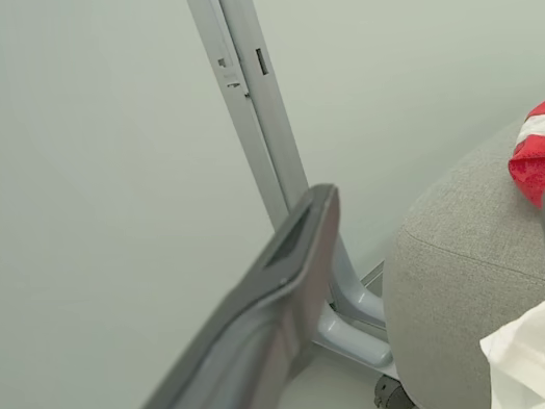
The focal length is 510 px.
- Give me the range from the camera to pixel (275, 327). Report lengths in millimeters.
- approx. 79 mm
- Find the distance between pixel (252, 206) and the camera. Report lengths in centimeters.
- approx. 73.4 cm
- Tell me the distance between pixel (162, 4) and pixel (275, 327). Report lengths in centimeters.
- approx. 60.3 cm
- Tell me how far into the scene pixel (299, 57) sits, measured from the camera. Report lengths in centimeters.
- approx. 73.2 cm
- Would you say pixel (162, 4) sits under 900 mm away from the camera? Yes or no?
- yes
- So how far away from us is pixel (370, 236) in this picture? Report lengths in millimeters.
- approx. 878 mm
